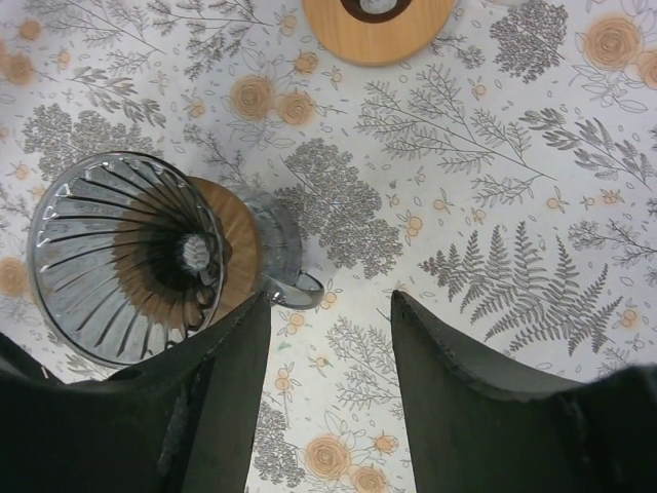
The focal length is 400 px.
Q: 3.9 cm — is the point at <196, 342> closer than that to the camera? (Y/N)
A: N.
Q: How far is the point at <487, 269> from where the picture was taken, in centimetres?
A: 32.9 cm.
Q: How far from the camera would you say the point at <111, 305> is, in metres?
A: 0.231 m.
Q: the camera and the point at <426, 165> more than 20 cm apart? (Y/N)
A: Y.
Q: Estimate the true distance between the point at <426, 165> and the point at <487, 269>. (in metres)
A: 0.099 m.
